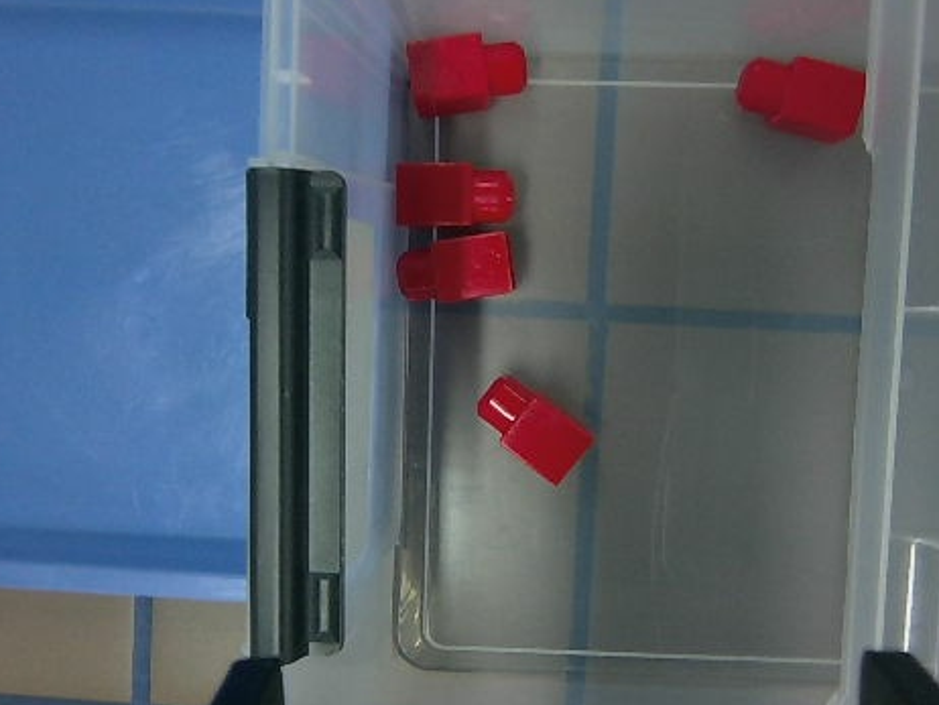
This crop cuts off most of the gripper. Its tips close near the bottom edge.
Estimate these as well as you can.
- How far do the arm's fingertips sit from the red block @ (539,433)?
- 12.0 in
